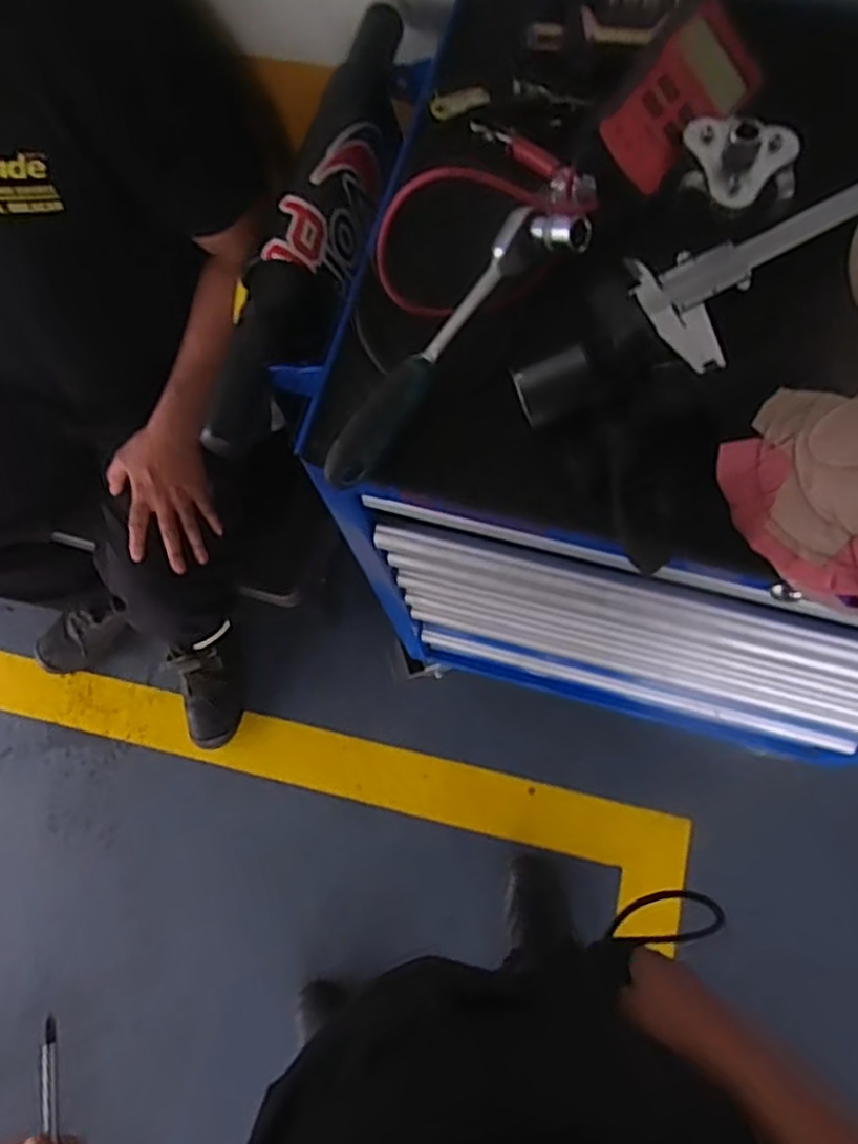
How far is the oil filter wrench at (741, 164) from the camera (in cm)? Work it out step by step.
Edges: (683, 146), (801, 146)
Physical span across the view ≈ 7.9 cm
Apparent span = 801 − 683 = 118 px
Focal length ≈ 760 px
Distance from the camera = focal length × physical span / apparent span = 760 × 7.9 / 118 = 50.9 cm
